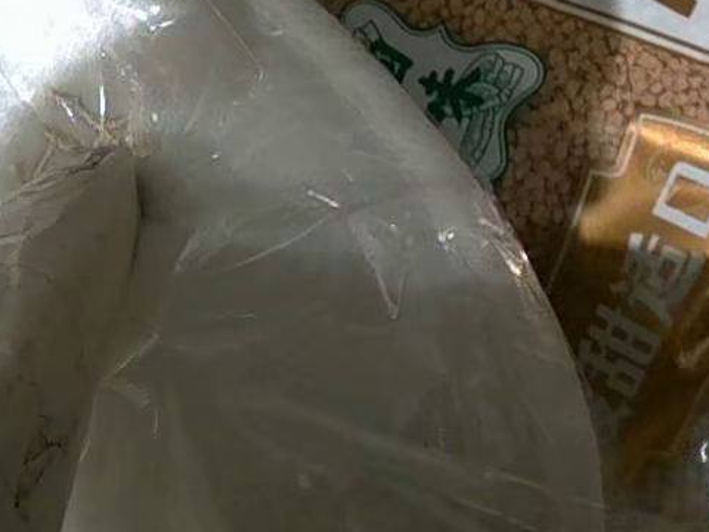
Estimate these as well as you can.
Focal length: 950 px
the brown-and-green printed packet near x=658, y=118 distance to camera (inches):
5.3
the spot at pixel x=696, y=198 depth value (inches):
5.3
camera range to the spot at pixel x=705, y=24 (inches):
5.3
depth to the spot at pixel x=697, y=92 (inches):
5.3
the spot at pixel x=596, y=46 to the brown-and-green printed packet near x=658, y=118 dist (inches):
0.6
